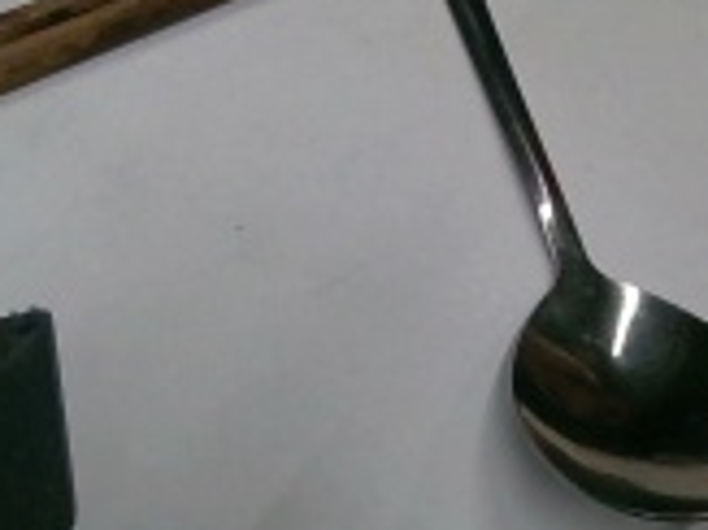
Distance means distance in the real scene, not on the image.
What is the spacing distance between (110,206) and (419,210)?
50 mm

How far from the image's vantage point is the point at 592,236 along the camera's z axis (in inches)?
6.12

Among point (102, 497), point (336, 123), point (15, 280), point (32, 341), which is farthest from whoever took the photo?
point (336, 123)

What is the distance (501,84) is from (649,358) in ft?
0.217

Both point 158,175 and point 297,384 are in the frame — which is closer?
point 297,384

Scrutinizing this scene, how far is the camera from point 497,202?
159mm

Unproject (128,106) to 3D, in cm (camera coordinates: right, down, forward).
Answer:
(-3.9, -2.8, 16.9)

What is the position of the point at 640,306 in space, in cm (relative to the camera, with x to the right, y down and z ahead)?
(4.3, 0.6, 13.6)

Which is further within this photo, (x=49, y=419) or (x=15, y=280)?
(x=15, y=280)

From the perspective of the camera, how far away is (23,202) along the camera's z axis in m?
0.155

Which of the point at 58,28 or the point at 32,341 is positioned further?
the point at 58,28

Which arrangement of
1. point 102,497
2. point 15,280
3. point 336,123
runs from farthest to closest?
1. point 336,123
2. point 15,280
3. point 102,497

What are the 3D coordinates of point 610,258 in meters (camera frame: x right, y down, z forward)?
(0.043, -0.001, 0.153)

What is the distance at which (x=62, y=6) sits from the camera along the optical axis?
17.3 centimetres

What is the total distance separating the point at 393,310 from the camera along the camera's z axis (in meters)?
0.145

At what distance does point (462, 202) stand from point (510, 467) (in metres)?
0.048

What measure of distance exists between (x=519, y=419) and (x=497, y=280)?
0.025 m

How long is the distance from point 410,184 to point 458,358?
0.114 ft

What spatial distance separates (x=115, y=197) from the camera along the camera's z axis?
0.513 feet

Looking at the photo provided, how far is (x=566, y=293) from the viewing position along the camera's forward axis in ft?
0.466

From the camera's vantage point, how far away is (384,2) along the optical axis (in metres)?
0.189

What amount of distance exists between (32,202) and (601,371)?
3.66 inches

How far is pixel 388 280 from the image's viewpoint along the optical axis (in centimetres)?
14.8
